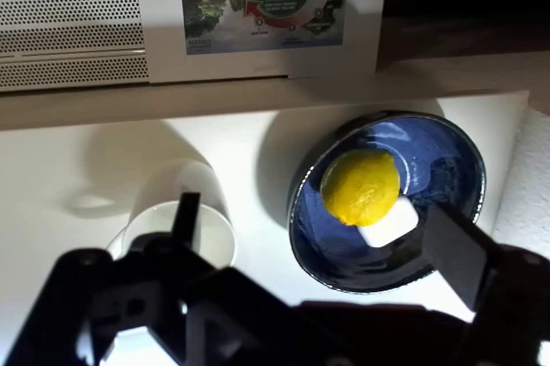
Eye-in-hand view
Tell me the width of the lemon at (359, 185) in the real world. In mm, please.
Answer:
It measures about 69 mm.
